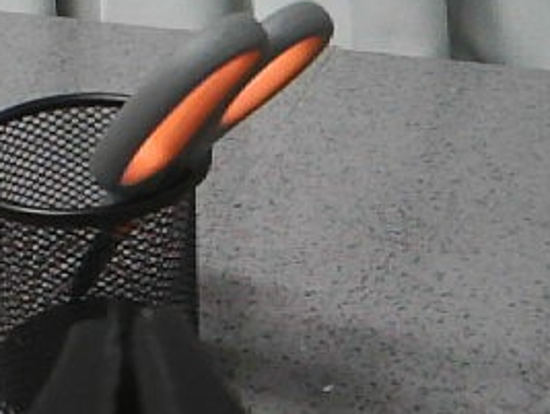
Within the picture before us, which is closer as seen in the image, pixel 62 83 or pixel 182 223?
pixel 182 223

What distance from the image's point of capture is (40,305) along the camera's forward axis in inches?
12.28

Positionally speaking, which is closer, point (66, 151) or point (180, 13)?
point (66, 151)

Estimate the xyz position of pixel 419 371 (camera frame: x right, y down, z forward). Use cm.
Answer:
(5.3, 6.1, 39.8)

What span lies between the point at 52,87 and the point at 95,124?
266 millimetres

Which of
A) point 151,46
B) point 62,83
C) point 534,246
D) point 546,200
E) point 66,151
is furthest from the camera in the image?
point 151,46

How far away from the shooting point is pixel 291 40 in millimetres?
281

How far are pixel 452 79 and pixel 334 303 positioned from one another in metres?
0.241

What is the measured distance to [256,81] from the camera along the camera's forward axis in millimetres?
289

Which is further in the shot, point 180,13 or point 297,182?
point 180,13

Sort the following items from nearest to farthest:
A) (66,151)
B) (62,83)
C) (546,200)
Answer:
(66,151) < (546,200) < (62,83)

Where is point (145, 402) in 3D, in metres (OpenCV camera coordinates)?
(-0.012, 0.018, 0.094)

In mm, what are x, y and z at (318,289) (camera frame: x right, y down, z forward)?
(18, 35, 441)

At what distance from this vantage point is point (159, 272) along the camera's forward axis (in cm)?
32.7

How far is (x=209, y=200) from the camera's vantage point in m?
0.504

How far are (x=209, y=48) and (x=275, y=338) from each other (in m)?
0.183

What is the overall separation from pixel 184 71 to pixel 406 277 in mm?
220

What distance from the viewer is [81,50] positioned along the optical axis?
67.2 centimetres

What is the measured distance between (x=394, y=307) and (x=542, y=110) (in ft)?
0.692

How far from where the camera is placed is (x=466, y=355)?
40.7 cm

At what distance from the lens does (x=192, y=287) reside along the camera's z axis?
354mm

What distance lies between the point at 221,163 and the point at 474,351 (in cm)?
18.1

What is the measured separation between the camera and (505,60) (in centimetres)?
70.1
